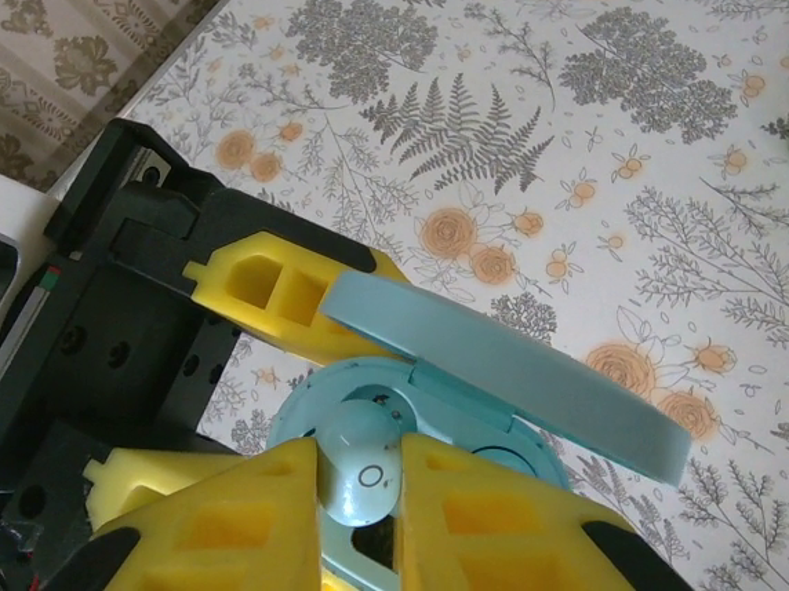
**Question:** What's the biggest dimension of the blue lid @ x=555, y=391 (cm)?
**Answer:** 5.7 cm

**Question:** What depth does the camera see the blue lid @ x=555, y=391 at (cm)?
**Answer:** 7.2 cm

